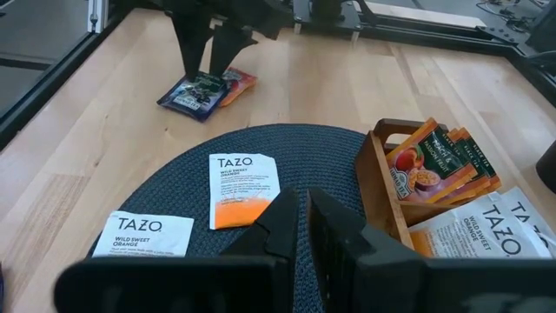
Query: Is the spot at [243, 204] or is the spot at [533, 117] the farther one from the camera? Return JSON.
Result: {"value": "spot at [533, 117]"}
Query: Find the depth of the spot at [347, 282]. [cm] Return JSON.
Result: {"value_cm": 6.7}
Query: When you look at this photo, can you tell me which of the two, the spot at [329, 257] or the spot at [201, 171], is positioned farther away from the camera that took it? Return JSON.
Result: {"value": "spot at [201, 171]"}
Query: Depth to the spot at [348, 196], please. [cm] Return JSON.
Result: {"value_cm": 28.2}
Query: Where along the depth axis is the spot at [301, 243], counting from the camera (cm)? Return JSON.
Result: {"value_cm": 24.2}
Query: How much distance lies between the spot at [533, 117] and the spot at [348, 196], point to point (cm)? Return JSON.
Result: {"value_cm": 35.7}
